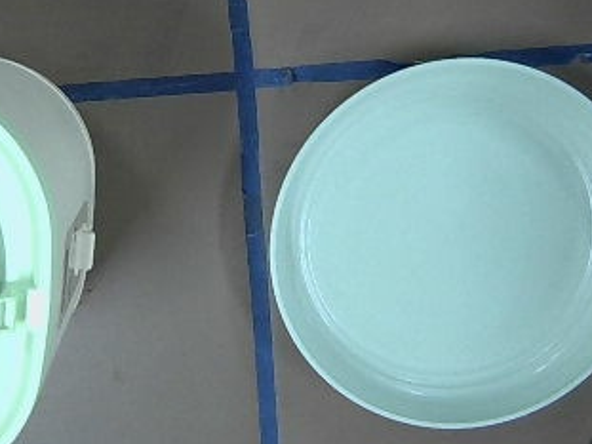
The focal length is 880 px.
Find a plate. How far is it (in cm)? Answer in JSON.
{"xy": [461, 239], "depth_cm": 47.9}
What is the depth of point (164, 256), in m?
0.487
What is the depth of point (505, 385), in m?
0.488
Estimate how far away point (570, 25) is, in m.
0.467
